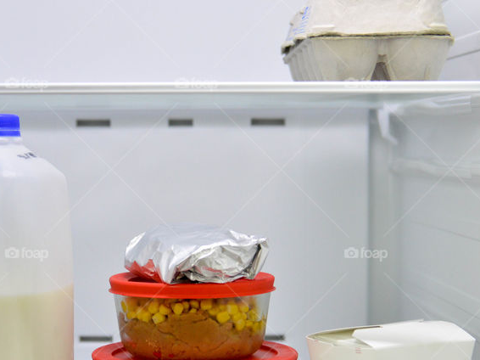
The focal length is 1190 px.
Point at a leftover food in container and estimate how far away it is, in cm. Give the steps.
Pixel: (191, 317)
Opposite edges: (118, 317), (265, 318)
Apparent span = √((265 - 118)² + (318 - 317)²) = 147 px
True span ≈ 10.6 cm
Distance from the camera = focal length × true span / apparent span = 1190 × 10.6 / 147 = 85.8 cm
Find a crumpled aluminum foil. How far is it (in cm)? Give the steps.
Pixel: (195, 254)
Opposite edges: (125, 254), (266, 254)
Apparent span = 266 - 125 = 141 px
True span ≈ 10.0 cm
Distance from the camera = focal length × true span / apparent span = 1190 × 10.0 / 141 = 84.4 cm
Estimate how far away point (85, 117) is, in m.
1.066
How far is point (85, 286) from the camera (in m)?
1.086
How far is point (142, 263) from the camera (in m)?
0.866
